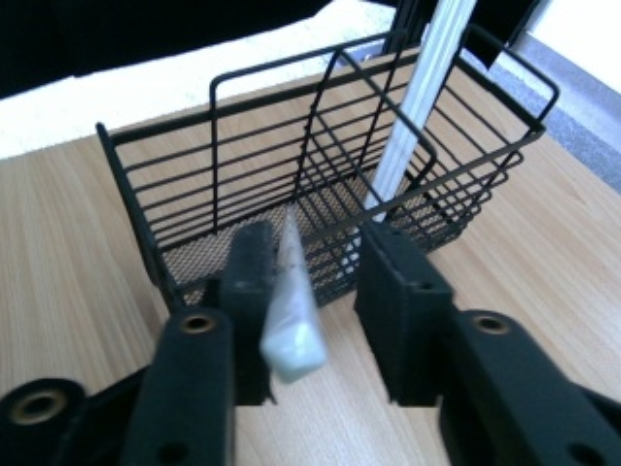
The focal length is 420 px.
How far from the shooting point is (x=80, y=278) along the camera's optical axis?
27.5 cm

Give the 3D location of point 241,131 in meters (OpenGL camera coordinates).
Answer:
(-0.062, 0.091, -0.374)

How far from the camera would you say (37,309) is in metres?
0.259

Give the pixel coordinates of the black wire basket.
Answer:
[334,183]

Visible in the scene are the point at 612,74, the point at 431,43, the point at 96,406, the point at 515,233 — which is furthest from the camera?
the point at 612,74

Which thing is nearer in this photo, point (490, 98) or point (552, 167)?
point (552, 167)

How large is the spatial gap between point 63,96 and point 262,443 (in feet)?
4.534

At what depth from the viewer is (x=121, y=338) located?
0.256m

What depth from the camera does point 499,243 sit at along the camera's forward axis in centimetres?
34.1

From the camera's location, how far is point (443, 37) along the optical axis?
23.9 cm

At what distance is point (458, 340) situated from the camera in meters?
0.070

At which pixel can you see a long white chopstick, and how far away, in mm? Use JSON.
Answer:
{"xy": [422, 96], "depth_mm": 245}

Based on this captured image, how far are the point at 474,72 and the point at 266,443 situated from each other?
0.241m

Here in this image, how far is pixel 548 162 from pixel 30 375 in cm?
44.4

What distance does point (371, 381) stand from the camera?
10.40 inches

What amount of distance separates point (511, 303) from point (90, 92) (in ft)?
4.517

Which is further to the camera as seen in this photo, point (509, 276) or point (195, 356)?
point (509, 276)

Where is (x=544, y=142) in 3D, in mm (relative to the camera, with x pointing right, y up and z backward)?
(222, 86, -419)

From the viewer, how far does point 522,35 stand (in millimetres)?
1703
